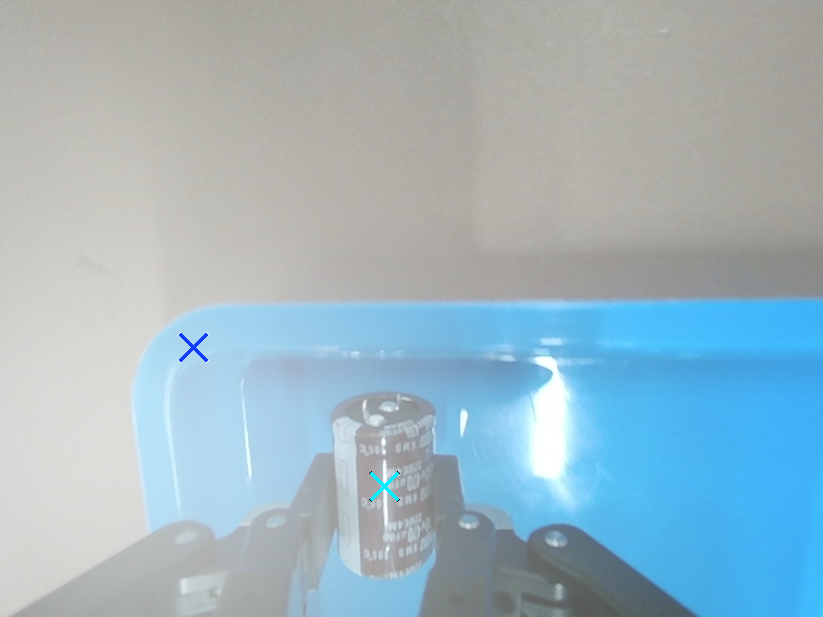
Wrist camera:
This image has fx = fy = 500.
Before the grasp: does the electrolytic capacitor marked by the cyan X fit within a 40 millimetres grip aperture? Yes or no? Yes.
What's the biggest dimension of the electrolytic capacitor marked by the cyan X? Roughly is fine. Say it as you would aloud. Fifty-one millimetres.
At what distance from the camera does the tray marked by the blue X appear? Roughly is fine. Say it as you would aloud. One hundred fifty-two millimetres.
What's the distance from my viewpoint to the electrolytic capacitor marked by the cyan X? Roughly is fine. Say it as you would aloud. One hundred thirty-one millimetres.
